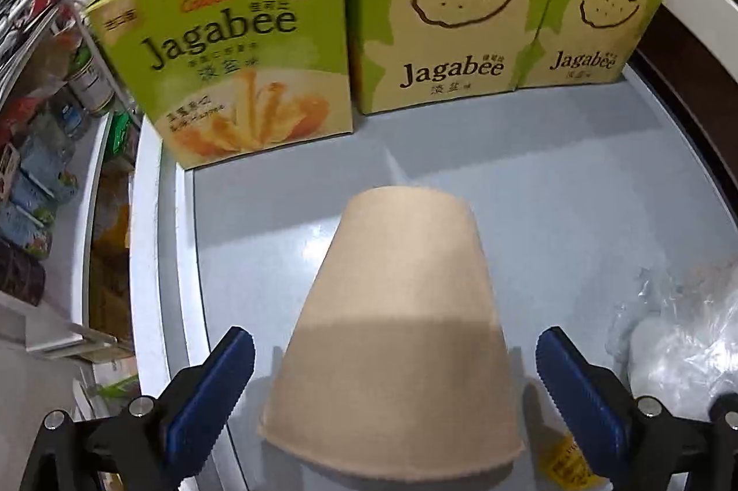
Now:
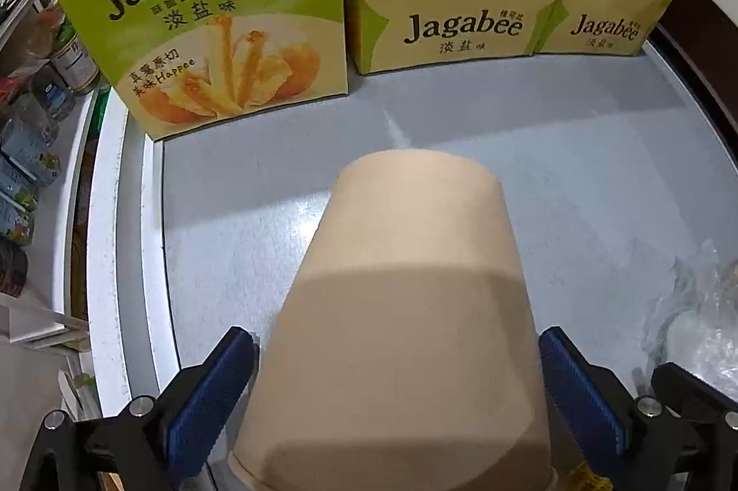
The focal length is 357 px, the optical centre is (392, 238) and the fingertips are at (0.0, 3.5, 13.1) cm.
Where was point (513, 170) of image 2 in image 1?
[491, 196]
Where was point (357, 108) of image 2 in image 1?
[360, 144]
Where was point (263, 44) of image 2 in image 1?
[281, 93]
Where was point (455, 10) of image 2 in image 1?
[443, 58]
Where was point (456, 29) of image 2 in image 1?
[444, 73]
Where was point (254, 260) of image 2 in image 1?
[276, 273]
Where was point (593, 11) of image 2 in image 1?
[569, 47]
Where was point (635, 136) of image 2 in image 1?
[612, 158]
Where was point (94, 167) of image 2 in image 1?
[134, 191]
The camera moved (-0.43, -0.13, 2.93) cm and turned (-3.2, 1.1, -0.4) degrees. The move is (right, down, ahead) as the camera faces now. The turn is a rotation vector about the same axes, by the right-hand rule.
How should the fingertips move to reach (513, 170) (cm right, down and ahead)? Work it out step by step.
In image 1: (491, 196)
Lens distortion: too large to triangulate
Estimated depth ≈ 14.8 cm
Right of the camera ≈ 5.3 cm
Down from the camera ≈ -3.0 cm
From the fingertips = (right, down, depth) - fingertips = (5.3, -3.0, 14.8) - (0.0, 3.5, 13.1) = (5.3, -6.5, 1.7) cm
Is that point where the fingertips would close? no
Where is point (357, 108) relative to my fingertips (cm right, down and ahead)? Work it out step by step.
In image 1: (360, 144)
Lens distortion: too large to triangulate
Estimated depth ≈ 15.5 cm
Right of the camera ≈ -1.6 cm
Down from the camera ≈ -5.9 cm
From the fingertips = (right, down, depth) - fingertips = (-1.6, -5.9, 15.5) - (0.0, 3.5, 13.1) = (-1.6, -9.4, 2.4) cm
Is that point where the fingertips would close? no
